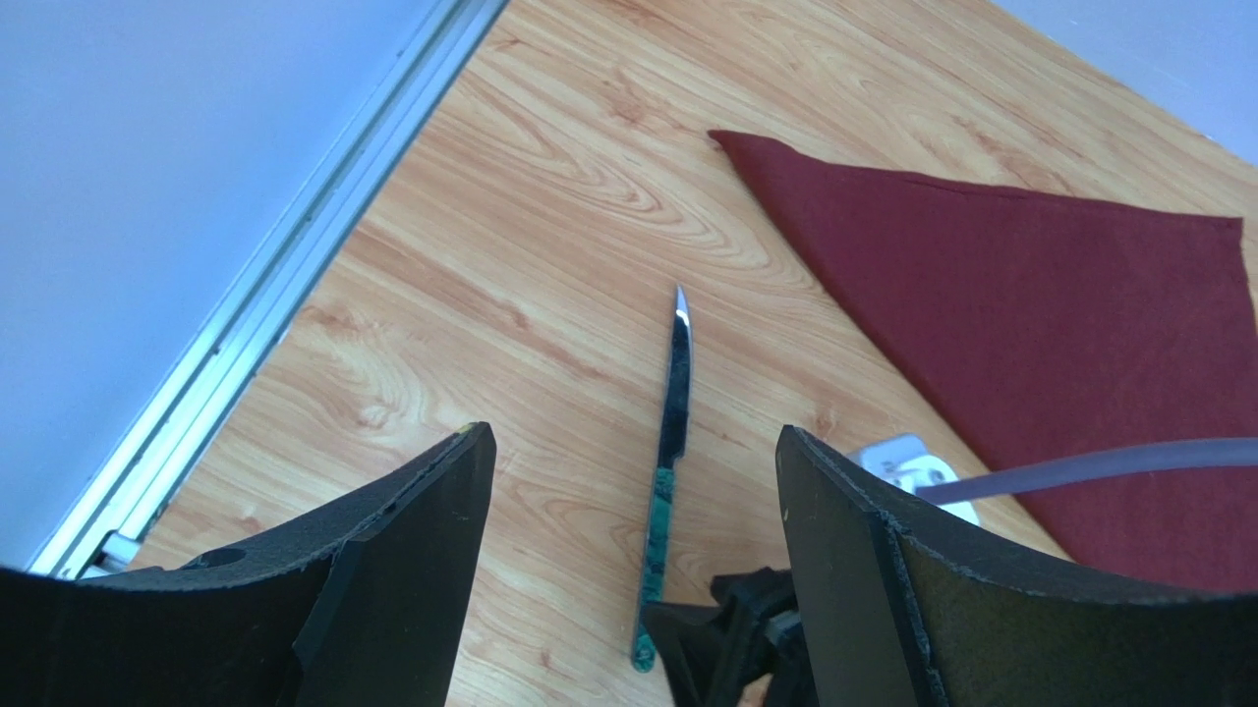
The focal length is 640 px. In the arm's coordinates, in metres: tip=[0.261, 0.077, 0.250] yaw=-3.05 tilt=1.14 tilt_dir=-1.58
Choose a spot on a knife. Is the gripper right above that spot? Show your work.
Knife: at (679, 352)
Where the gripper would land: (549, 492)
Error right in the picture ≈ 0.080 m
Error up in the picture ≈ 0.090 m
Picture right, in the arm's axes = (cos(yaw), sin(yaw)) = (cos(-3.05), sin(-3.05)) = (-0.996, -0.091)
Picture up, in the arm's axes = (-sin(yaw), cos(yaw)) = (0.091, -0.996)
Move = error right · picture right + error up · picture up = 0.080 · (-0.996, -0.091) + 0.090 · (0.091, -0.996) = (-0.071, -0.097) m
New position = tip + move = (0.261, 0.077) + (-0.071, -0.097) = (0.190, -0.020) m
Length of the move = √((-0.071)² + (-0.097)²) = 0.120 m
Lined up (within 0.02 m)? 0.120 ≥ 0.02, so no
